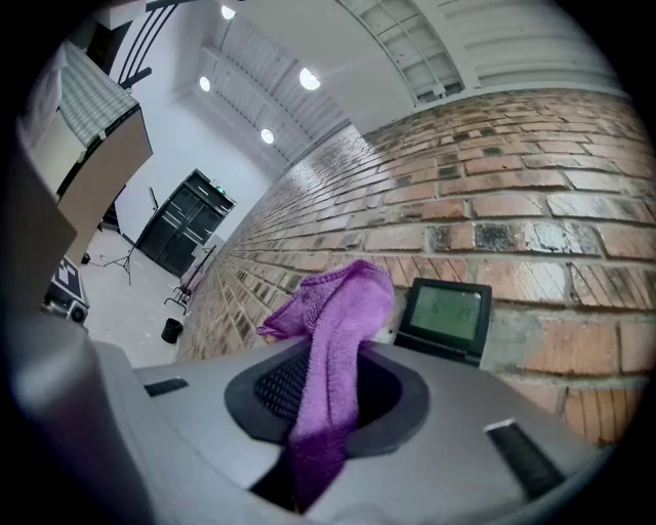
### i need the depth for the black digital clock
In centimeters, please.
12.6

